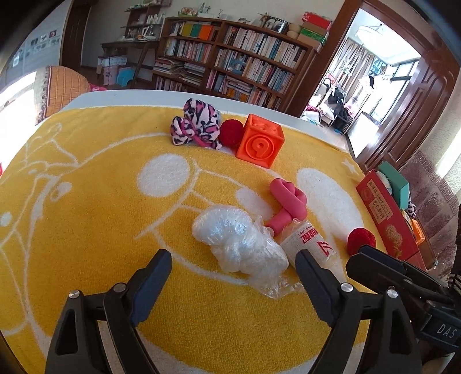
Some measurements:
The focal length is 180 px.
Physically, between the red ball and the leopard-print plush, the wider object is the leopard-print plush.
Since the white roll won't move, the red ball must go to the right in the image to meet it.
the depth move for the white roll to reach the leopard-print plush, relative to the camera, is farther
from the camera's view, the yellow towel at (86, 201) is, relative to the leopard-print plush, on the left.
